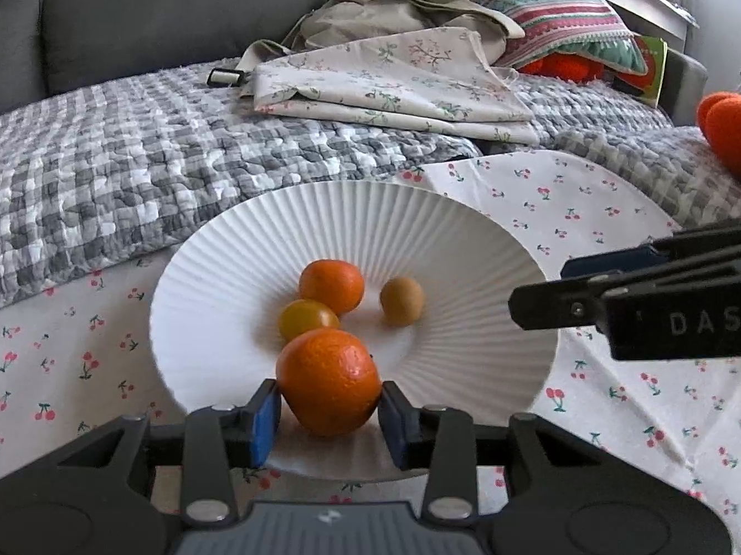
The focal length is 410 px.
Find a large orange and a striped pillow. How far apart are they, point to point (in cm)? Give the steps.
Large orange: pixel (326, 373), depth ≈ 12.7 cm
Striped pillow: pixel (562, 16), depth ≈ 44.6 cm
Gap across the image ≈ 56.9 cm
Depth gap = 44.6 - 12.7 = 31.9 cm
Distance = √(gap across the image² + depth gap²) = √(56.9² + 31.9²) = 65.2 cm
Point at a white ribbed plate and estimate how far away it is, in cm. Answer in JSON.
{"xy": [224, 288], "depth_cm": 22.9}
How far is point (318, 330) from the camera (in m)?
0.139
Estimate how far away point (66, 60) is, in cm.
55.1
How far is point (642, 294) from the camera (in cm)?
8.6
